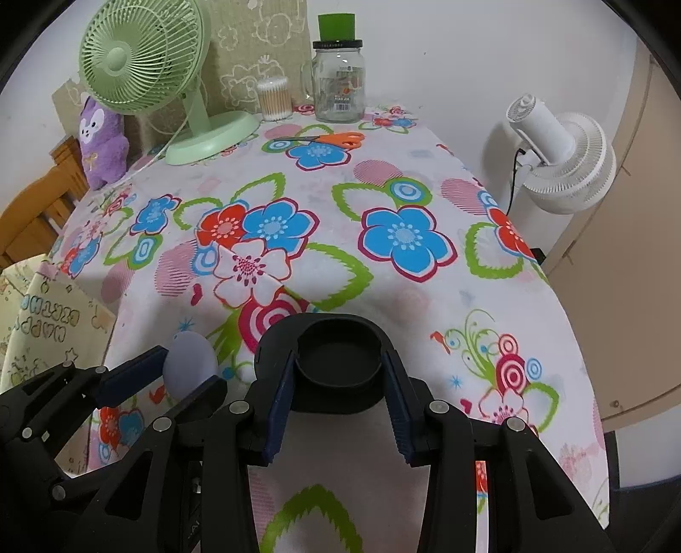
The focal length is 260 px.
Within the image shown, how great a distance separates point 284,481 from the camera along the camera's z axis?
116 mm

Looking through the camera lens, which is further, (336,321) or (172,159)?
(172,159)

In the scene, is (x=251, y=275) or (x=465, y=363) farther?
(x=251, y=275)

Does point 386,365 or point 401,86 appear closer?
point 386,365

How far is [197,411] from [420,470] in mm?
119

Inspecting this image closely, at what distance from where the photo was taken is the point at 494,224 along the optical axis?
21.6cm

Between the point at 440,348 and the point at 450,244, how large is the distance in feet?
0.304

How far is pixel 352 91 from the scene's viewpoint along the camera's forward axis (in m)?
0.300

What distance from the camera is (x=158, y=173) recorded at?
12.39 inches

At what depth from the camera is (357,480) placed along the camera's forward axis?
11.6 centimetres

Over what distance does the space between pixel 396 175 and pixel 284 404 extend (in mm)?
250

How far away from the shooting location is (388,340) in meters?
0.121

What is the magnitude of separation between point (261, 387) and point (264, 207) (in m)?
0.192

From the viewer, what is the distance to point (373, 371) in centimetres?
11.5

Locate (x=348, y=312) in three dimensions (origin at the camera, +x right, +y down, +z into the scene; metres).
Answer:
(0.007, 0.013, 0.172)

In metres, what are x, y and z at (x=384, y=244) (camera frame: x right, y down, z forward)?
(0.037, -0.037, 0.203)

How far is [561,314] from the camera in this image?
0.162 m

